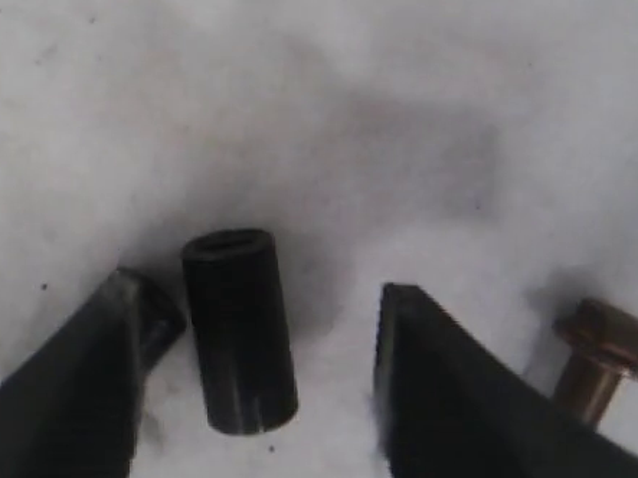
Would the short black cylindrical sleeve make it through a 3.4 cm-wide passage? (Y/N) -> Y
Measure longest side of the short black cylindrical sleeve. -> Approximately 3.8 cm
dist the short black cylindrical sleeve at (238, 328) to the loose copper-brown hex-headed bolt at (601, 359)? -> Approximately 7.5 cm
